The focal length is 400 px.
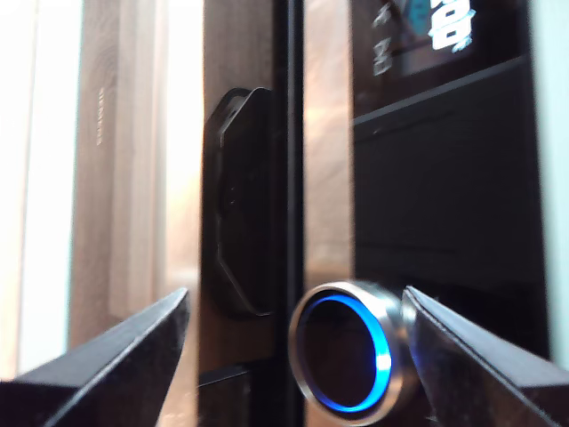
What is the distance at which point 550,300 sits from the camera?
0.367 ft

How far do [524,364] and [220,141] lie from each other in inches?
6.49

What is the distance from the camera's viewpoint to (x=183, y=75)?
0.201 m

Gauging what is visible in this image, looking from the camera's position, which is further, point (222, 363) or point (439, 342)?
point (222, 363)

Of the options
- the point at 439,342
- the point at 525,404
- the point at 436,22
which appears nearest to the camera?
the point at 525,404

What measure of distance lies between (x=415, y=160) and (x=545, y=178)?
4.3 centimetres

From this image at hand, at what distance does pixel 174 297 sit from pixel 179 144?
0.327 feet

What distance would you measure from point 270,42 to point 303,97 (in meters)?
0.040

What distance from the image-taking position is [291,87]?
19.8 cm

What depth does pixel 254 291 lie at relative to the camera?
205 millimetres

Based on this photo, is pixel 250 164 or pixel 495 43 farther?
pixel 250 164

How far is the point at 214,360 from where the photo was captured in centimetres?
20.1

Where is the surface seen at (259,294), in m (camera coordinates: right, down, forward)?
(-0.015, 0.041, 0.204)

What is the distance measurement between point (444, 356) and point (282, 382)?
0.362 feet

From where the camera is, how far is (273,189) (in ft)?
0.669

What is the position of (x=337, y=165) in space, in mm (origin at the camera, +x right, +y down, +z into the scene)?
(21, -21, 175)

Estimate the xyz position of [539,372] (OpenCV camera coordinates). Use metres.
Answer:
(0.050, 0.032, 0.081)

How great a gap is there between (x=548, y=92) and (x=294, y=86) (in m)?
0.111

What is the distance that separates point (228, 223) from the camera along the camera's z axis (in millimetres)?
206

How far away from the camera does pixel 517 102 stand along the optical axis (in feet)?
0.400

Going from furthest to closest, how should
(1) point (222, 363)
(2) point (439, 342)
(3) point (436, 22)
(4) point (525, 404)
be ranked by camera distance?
(1) point (222, 363), (3) point (436, 22), (2) point (439, 342), (4) point (525, 404)

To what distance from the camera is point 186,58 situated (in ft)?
0.664

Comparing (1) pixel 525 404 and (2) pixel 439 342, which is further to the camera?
(2) pixel 439 342
